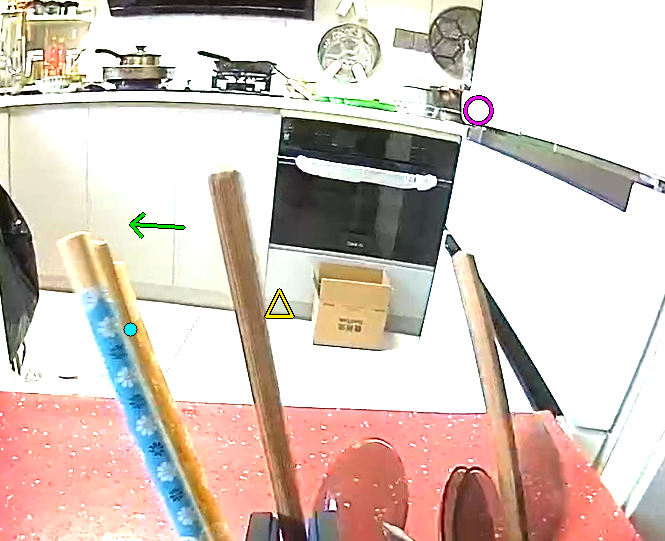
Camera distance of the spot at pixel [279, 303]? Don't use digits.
Seventy-six inches
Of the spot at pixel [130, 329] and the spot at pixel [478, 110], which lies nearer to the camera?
The spot at pixel [130, 329]
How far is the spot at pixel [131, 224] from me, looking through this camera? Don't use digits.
Seventy-three inches
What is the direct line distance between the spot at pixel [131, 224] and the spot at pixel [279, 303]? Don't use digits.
Twenty-four inches
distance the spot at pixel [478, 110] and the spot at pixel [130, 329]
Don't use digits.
Forty-six inches
